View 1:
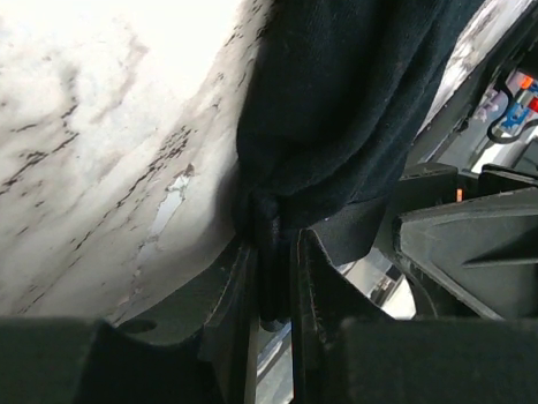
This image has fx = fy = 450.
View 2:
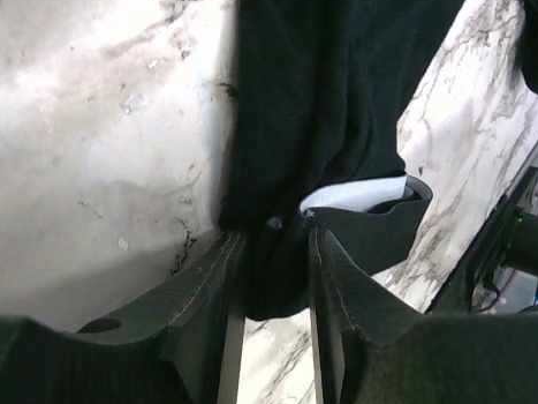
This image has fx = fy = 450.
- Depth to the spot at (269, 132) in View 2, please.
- The depth is 13.5 cm.
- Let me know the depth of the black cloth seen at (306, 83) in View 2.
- I'd estimate 13.4 cm.
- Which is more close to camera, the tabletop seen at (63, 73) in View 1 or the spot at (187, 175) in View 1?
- The tabletop seen at (63, 73) in View 1 is closer to the camera.
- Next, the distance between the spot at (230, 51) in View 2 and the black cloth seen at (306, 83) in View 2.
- I'd say 2.4 cm.
